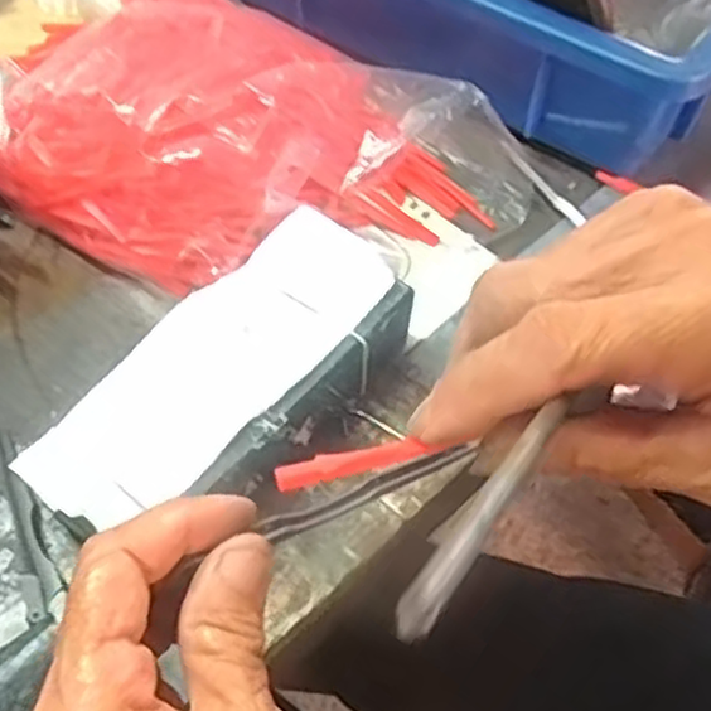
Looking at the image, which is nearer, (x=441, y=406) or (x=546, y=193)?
(x=441, y=406)

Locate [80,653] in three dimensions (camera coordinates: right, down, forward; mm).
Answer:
(-57, 62, 182)

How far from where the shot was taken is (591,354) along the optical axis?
0.583 ft

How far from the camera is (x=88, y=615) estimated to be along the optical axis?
0.19 m

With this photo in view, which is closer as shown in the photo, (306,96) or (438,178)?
(306,96)

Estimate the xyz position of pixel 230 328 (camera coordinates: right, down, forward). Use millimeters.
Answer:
(-48, -10, 337)

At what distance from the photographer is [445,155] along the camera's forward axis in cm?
45.3

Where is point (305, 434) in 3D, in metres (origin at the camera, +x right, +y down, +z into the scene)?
(-0.019, 0.031, 0.344)

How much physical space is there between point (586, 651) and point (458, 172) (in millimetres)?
241

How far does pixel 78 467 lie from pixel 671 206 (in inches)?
8.02

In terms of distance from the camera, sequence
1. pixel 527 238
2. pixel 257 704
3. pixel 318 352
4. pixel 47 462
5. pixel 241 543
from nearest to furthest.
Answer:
pixel 257 704, pixel 241 543, pixel 47 462, pixel 318 352, pixel 527 238

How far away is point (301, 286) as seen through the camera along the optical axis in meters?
0.35

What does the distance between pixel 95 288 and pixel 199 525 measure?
8.57 inches

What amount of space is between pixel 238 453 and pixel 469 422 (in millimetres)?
132

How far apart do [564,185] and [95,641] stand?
0.35 m

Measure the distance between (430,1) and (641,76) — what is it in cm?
10.8

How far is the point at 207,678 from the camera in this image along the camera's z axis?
19.7 centimetres

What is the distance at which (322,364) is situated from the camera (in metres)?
0.33

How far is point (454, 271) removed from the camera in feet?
1.38

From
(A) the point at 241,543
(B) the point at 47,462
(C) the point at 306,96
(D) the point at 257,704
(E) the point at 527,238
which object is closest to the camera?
(D) the point at 257,704

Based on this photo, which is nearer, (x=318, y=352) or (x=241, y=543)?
(x=241, y=543)

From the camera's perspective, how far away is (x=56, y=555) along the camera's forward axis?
325 millimetres

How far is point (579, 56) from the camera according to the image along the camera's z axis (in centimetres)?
39.0
